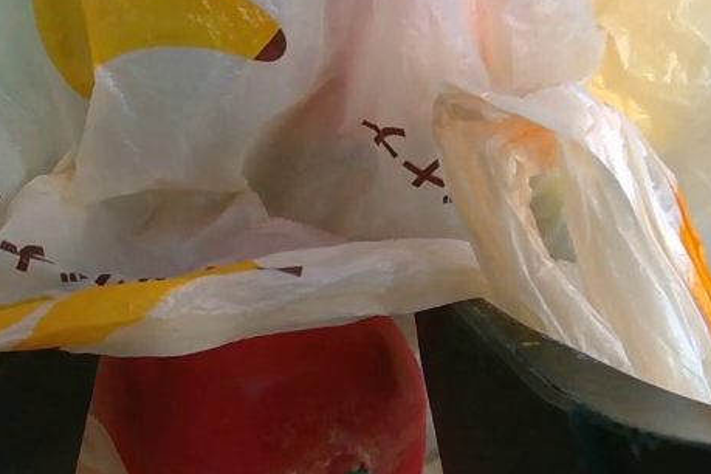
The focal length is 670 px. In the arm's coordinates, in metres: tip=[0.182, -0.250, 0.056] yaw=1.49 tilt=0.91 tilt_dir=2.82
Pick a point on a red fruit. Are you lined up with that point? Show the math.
Red fruit: pixel (268, 426)
Spot straight below the gripper: (258, 288)
Gap right in the image ≈ -0.005 m
Gap up in the image ≈ -0.022 m
Image right, in the arm's axes = (cos(yaw), sin(yaw)) = (cos(1.49), sin(1.49)) = (0.081, 0.997)
Image up, in the arm's axes = (-sin(yaw), cos(yaw)) = (-0.997, 0.081)
Move = gap right × image right + gap up × image up = -0.005 × (0.081, 0.997) + (-0.022) × (-0.997, 0.081) = (0.022, -0.007) m
New position = tip + move = (0.182, -0.250) + (0.022, -0.007) = (0.204, -0.257) m
Length of the move = √(0.022² + (-0.007)²) = 0.023 m
Lined up (within 0.02 m)? 0.023 ≥ 0.02, so no
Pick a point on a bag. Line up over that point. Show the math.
Bag: pixel (13, 64)
Spot straight below the gripper: (258, 288)
Gap right in the image ≈ -0.051 m
Gap up in the image ≈ 0.048 m
Image right, in the arm's axes = (cos(yaw), sin(yaw)) = (cos(1.49), sin(1.49)) = (0.081, 0.997)
Image up, in the arm's axes = (-sin(yaw), cos(yaw)) = (-0.997, 0.081)
Move = gap right × image right + gap up × image up = -0.051 × (0.081, 0.997) + 0.048 × (-0.997, 0.081) = (-0.052, -0.047) m
New position = tip + move = (0.182, -0.250) + (-0.052, -0.047) = (0.130, -0.297) m
Length of the move = √((-0.052)² + (-0.047)²) = 0.070 m
Lined up before the move (within 0.02 m)? 0.070 ≥ 0.02, so no
